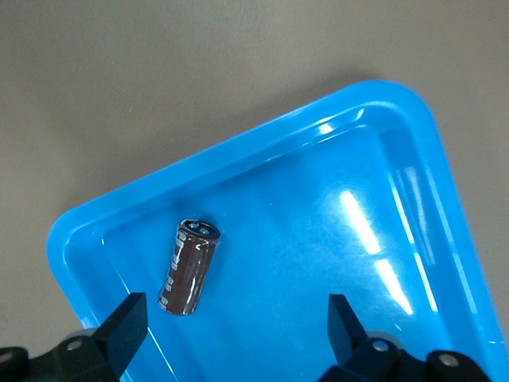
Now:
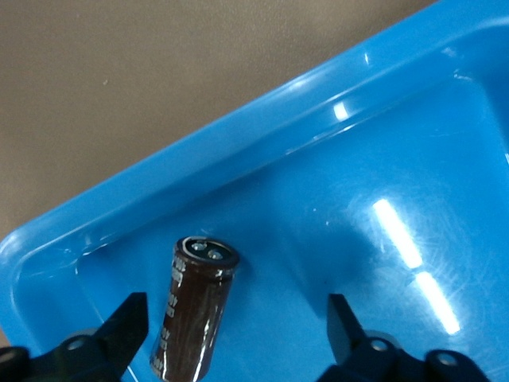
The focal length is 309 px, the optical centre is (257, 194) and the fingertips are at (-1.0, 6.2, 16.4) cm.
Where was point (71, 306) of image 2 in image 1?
[99, 265]
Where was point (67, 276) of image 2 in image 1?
[97, 244]
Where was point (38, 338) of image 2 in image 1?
[80, 283]
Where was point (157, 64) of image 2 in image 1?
[168, 101]
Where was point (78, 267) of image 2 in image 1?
[104, 238]
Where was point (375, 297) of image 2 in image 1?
[308, 262]
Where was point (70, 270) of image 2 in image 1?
[98, 239]
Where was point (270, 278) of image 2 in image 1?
[239, 247]
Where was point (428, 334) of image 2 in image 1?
[341, 286]
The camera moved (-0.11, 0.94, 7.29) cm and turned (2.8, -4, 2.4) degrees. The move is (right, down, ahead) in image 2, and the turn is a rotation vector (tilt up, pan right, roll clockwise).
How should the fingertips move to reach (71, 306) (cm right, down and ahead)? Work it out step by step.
Match in image 1: (99, 265)
Lens distortion: small
Without the rotation = (99, 265) rotated by (-2.8, 4, -2.4) degrees = (127, 285)
Disparity in x = 127 - 71 = 56 px
Pixels from centre = 127 - 257 = -130 px
Depth = (focal length × move right - pixels from centre × move ahead) / disparity = (309 × (-0.11) - (-130) × 7.29) / 56 = (-33.99 - (-947.7)) / 56 = 913.71 / 56 = 16.3 cm
Right of the camera = (x - centre x) × depth / focal length = (71 - 257) × 16.3 / 309 = -9.8 cm
Down from the camera = (y - centre y) × depth / focal length = (306 - 194) × 16.3 / 309 = 5.9 cm
From the fingertips = (right, down, depth) - fingertips = (-9.8, 5.9, 16.3) - (-1.0, 6.2, 16.4) = (-8.8, -0.3, -0.1) cm
Would the fingertips close on that exact spot? no
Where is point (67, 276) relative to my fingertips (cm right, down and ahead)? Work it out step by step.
Match in image 1: (97, 244)
Lens distortion: small
Without the rotation = (97, 244) rotated by (-2.8, 4, -2.4) degrees = (125, 264)
Disparity in x = 125 - 67 = 58 px
Pixels from centre = 125 - 257 = -132 px
Depth = (focal length × move right - pixels from centre × move ahead) / disparity = (309 × (-0.11) - (-132) × 7.29) / 58 = (-33.99 - (-962.28)) / 58 = 928.29 / 58 = 16.0 cm
Right of the camera = (x - centre x) × depth / focal length = (67 - 257) × 16.0 / 309 = -9.8 cm
Down from the camera = (y - centre y) × depth / focal length = (276 - 194) × 16.0 / 309 = 4.2 cm
From the fingertips = (right, down, depth) - fingertips = (-9.8, 4.2, 16.0) - (-1.0, 6.2, 16.4) = (-8.8, -2.0, -0.4) cm
Would the fingertips close on that exact spot? no
